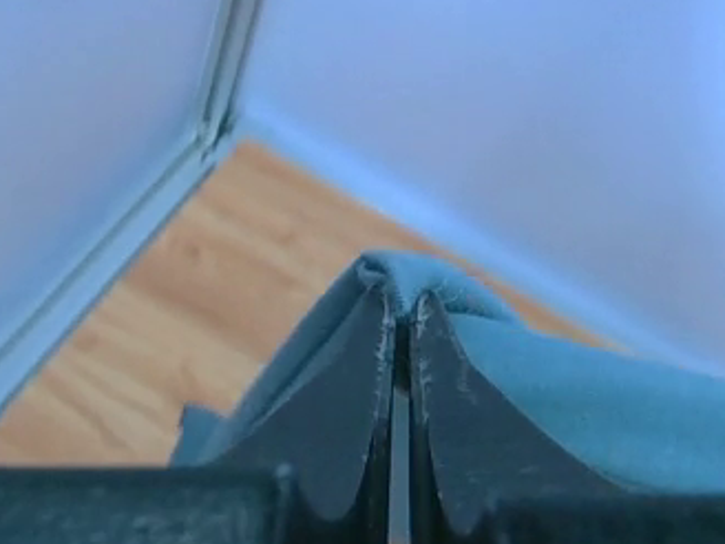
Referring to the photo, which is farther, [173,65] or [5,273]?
[173,65]

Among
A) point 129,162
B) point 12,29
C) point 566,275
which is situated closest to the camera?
point 12,29

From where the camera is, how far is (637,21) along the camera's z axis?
647 mm

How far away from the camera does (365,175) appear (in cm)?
86.9

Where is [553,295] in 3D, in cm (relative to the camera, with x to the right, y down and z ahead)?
(19.3, 2.2, 86.5)

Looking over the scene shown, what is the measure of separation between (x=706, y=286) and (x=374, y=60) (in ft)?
1.224

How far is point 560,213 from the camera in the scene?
80.7 centimetres

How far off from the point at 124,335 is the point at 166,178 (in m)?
0.182

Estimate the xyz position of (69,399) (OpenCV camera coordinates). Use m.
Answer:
(-0.219, 0.094, 0.670)

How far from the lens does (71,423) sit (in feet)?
2.164

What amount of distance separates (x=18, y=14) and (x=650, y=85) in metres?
0.471

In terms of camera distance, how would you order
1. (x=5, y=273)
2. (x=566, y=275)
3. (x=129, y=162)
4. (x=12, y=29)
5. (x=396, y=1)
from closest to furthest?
(x=12, y=29) < (x=5, y=273) < (x=396, y=1) < (x=129, y=162) < (x=566, y=275)

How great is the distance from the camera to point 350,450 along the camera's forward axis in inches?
3.25

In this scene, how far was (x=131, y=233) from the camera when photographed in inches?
30.69

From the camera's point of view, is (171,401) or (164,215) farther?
(164,215)

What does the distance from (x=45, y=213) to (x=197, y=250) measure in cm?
14.6

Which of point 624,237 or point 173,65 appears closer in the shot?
point 173,65

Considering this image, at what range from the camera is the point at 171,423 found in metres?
0.683

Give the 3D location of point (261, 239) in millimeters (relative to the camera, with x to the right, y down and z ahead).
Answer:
(-92, -31, 806)

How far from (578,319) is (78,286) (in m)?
0.474

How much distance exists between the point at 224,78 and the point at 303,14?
0.381 feet

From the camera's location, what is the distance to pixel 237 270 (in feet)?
2.552

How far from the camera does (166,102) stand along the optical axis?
0.773 metres
